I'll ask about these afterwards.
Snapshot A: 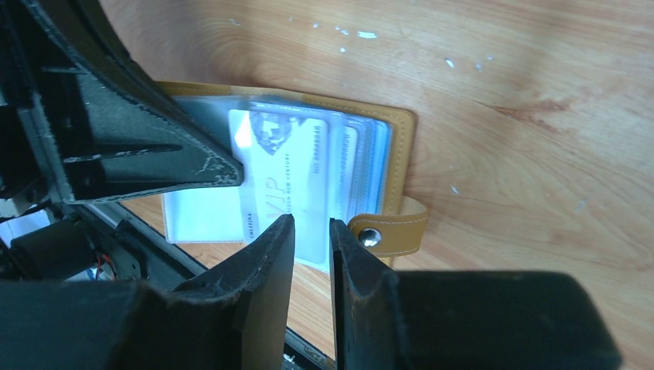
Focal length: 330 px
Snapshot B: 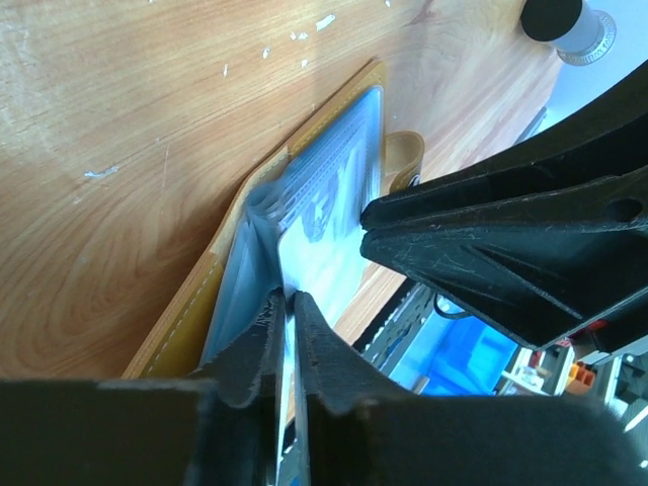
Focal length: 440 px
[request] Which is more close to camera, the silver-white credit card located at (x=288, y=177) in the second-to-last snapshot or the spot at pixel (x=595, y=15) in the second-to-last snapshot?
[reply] spot at pixel (x=595, y=15) in the second-to-last snapshot
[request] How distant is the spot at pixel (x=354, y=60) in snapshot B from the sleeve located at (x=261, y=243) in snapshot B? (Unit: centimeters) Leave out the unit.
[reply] 7.2
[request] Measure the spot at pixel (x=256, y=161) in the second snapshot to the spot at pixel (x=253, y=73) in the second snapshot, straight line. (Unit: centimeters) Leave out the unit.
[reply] 2.5
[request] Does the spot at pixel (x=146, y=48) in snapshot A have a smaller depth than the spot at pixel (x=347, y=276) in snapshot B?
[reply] No
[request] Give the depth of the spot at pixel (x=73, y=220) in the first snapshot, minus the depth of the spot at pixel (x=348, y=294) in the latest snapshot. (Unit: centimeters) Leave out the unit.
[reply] 17.0
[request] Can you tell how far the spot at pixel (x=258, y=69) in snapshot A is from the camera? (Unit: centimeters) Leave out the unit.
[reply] 18.2
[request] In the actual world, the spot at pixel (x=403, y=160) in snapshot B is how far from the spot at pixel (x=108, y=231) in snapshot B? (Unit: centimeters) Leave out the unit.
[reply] 13.4
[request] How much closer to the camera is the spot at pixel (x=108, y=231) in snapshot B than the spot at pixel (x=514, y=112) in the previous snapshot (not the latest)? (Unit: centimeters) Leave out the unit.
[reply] 3.5
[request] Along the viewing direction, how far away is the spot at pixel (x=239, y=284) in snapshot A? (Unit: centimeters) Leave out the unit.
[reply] 7.5
